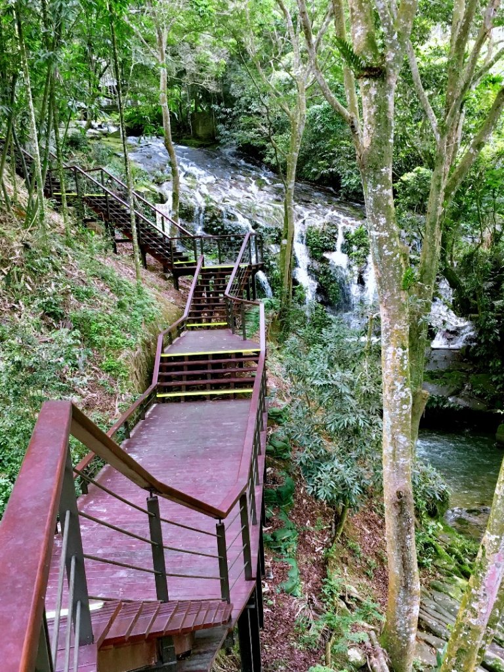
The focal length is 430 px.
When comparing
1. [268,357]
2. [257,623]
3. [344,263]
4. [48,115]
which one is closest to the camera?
[257,623]

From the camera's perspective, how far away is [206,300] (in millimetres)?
10859

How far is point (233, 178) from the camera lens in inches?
829

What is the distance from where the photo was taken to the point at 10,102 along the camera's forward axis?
25.3ft

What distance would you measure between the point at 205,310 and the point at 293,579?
6575mm

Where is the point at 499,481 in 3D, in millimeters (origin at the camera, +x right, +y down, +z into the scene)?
(1845, 1082, 3199)

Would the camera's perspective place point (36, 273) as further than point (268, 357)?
No

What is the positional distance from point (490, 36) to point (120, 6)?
631 centimetres

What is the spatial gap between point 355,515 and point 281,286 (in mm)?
8114

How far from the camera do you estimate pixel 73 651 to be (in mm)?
1518

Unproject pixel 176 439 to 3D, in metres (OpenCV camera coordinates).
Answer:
(-1.03, 1.42, 5.91)

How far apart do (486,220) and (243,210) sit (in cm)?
896

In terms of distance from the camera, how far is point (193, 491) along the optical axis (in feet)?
14.9

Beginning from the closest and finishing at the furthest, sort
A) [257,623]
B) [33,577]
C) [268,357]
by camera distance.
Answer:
[33,577] < [257,623] < [268,357]

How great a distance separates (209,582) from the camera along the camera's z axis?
3.17 m

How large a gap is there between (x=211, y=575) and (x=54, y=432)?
2560mm

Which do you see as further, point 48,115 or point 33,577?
point 48,115

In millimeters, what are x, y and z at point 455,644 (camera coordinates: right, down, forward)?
(1559, 2362, 3287)

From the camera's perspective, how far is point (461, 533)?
853 cm

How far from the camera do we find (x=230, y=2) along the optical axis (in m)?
11.7

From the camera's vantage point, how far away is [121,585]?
9.95 ft

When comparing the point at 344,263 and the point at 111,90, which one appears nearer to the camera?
the point at 344,263

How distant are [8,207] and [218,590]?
7484mm
